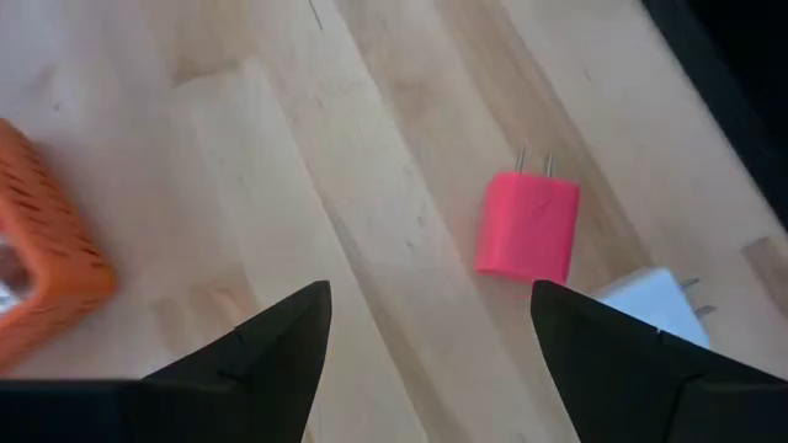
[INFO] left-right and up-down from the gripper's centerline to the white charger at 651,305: 8.6cm to the right, 2.4cm down
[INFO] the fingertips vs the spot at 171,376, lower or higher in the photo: higher
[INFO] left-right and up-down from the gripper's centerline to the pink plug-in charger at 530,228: 3.8cm to the right, 0.5cm up
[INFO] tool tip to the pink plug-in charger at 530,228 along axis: 3.9cm
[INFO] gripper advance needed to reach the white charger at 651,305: 3.4cm
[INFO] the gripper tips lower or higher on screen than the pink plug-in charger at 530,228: lower
